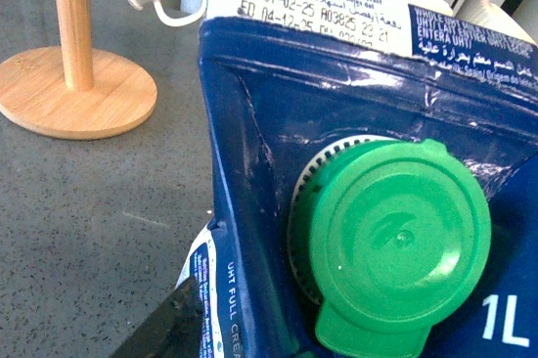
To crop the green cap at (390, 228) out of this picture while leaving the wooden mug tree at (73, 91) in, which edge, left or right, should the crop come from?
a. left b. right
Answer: b.
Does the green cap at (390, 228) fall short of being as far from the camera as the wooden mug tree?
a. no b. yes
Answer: b.
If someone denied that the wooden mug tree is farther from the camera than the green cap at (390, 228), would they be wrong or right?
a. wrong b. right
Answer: a.
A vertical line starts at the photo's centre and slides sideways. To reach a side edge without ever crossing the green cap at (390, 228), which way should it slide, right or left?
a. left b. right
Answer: a.
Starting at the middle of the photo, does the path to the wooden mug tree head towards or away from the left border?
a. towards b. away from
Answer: a.
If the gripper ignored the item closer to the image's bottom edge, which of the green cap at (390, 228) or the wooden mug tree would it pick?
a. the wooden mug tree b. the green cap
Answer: a.
